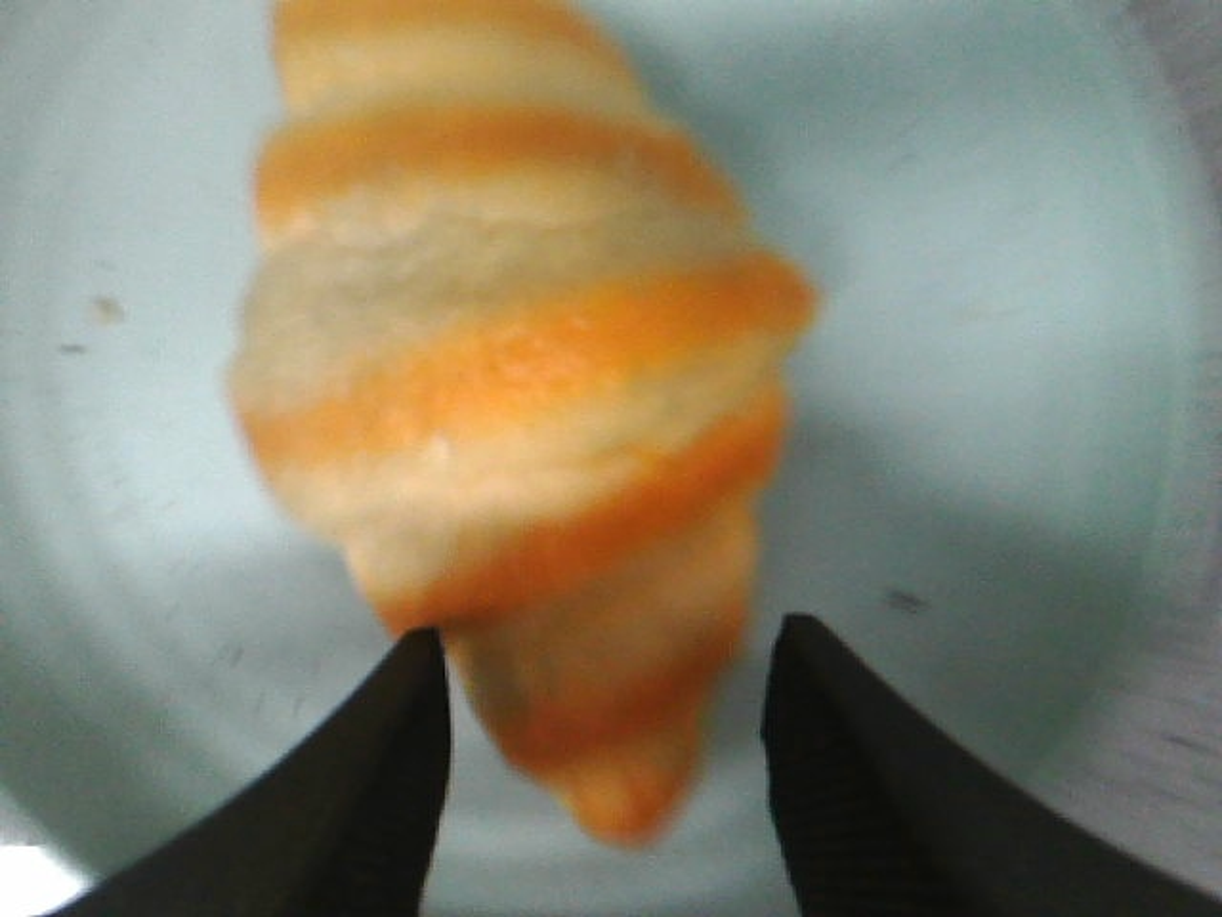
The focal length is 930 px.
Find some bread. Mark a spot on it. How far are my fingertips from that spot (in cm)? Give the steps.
Where the fingertips would meet: pixel (624, 692), depth ≈ 11.7 cm
Bread: pixel (505, 411), depth ≈ 11.7 cm
Ahead = object depth - fingertip depth = 11.7 - 11.7 = 0.0 cm
Right of the fingertips ≈ -1.5 cm
Down from the fingertips ≈ -3.5 cm
Straight-line distance = √(ahead² + right² + down²) = √(0.0² + (-1.5)² + (-3.5)²) = 3.8 cm
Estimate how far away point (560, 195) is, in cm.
12.6
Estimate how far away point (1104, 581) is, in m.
0.170
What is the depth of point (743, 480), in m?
0.134
